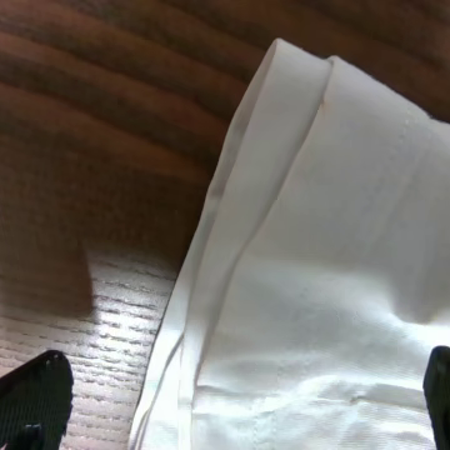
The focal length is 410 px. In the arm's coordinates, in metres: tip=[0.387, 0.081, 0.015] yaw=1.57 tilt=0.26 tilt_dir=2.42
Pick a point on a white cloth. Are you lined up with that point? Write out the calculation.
White cloth: at (385, 245)
Going straight down, the gripper lands at: (224, 324)
Offset right in the picture ≈ 0.045 m
Offset up in the picture ≈ 0.023 m
Picture right, in the arm's axes = (cos(yaw), sin(yaw)) = (cos(1.57), sin(1.57)) = (0.001, 1.000)
Picture up, in the arm's axes = (-sin(yaw), cos(yaw)) = (-1.000, 0.001)
Move = offset right · picture right + offset up · picture up = 0.045 · (0.001, 1.000) + 0.023 · (-1.000, 0.001) = (-0.023, 0.045) m
Goal = tip + move = (0.387, 0.081) + (-0.023, 0.045) = (0.364, 0.126) m
Length of the move = √((-0.023)² + 0.045²) = 0.051 m
Lined up (within 0.02 m)? 0.051 ≥ 0.02, so no
